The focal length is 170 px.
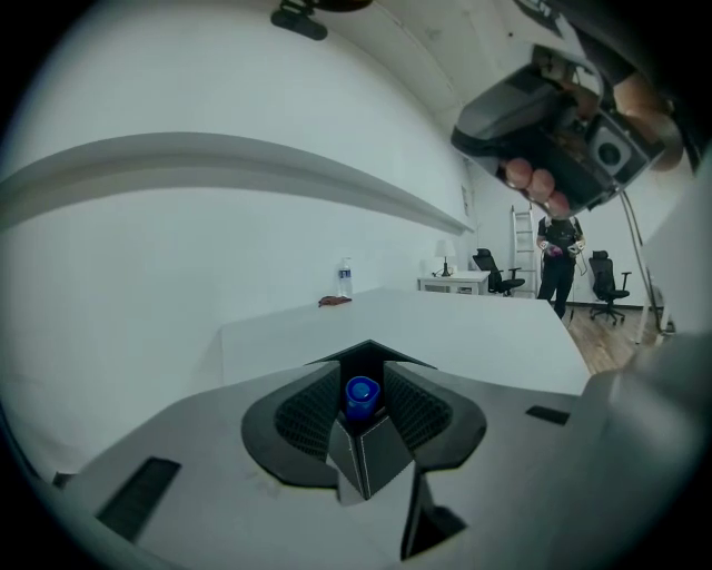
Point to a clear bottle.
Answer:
[345, 278]

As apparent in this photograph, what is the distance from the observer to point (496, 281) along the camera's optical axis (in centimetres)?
219.5

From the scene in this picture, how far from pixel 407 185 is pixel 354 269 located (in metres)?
0.710

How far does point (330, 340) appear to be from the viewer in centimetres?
43.1

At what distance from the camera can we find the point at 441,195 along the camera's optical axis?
147.3 cm

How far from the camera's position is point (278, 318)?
587 mm

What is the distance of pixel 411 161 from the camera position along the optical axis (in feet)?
3.506

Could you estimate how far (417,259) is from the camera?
1.412 m

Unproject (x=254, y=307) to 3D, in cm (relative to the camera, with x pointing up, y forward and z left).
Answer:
(-9.1, 59.6, 40.3)

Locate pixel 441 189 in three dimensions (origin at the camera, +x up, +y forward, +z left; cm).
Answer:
(97.0, 147.5, -85.8)

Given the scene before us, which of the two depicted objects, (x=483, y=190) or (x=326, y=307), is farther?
(x=483, y=190)

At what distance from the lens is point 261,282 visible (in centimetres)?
60.9

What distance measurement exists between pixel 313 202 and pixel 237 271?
1.466 feet

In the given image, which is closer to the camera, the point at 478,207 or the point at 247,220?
the point at 247,220

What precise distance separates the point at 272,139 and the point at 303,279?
56.7 cm

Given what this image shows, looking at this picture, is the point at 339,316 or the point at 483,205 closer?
the point at 339,316

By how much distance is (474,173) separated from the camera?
8.105 feet

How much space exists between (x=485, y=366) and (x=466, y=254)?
2.992 metres
